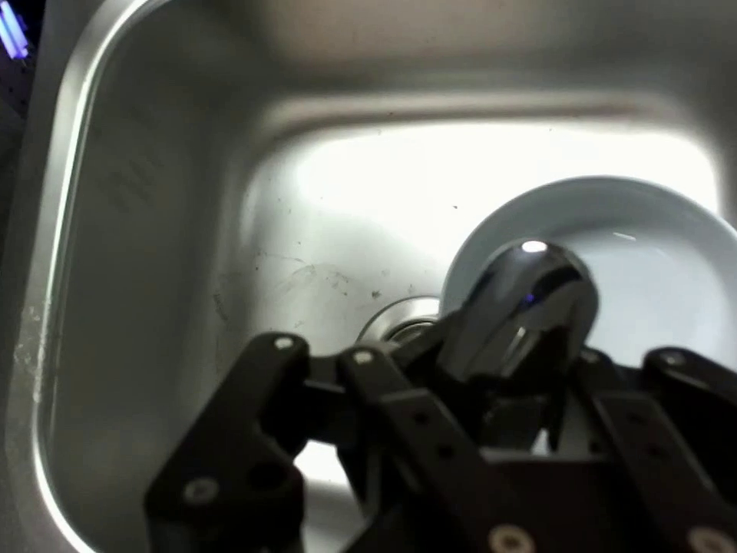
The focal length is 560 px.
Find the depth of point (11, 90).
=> Around 59.2 cm.
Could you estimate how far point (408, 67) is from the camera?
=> Around 41.1 cm.
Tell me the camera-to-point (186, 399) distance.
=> Around 45.8 cm.
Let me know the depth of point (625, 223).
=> Around 36.7 cm.
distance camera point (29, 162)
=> Around 36.9 cm.
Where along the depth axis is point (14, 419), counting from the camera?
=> Around 34.3 cm.
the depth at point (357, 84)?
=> Around 43.4 cm.
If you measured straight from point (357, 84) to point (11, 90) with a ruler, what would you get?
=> Around 40.7 cm.
